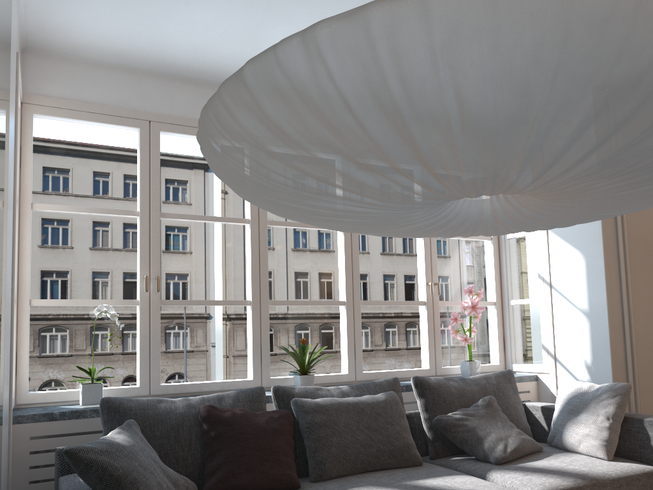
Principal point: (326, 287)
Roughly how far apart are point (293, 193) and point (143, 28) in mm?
2200

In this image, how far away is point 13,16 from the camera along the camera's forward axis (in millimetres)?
2408

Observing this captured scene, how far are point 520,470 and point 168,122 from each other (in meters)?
2.83

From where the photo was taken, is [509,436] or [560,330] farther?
[560,330]

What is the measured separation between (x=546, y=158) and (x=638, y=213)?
3.41m

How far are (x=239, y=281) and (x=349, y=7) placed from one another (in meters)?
52.3

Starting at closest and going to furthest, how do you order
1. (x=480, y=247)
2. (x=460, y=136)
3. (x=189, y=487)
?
(x=460, y=136) < (x=189, y=487) < (x=480, y=247)

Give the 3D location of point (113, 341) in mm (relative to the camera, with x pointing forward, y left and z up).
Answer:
(55245, 20834, -5310)

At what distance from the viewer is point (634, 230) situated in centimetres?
392

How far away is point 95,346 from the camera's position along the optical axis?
54939 millimetres

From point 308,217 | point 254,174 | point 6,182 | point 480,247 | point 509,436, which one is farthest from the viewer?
point 480,247

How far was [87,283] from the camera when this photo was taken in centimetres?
5554

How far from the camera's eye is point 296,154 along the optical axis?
1.13m

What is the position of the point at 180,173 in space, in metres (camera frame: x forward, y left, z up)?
(56.99, 14.79, 11.54)

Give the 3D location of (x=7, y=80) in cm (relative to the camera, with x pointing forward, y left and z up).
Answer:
(211, 119, 77)

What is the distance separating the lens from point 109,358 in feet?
180

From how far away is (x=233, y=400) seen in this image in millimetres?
2884

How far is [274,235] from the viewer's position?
54691 mm

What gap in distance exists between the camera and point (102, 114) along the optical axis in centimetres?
330

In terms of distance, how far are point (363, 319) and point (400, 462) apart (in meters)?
50.2

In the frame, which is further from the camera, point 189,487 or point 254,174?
point 189,487

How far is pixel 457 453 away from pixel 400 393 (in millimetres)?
470
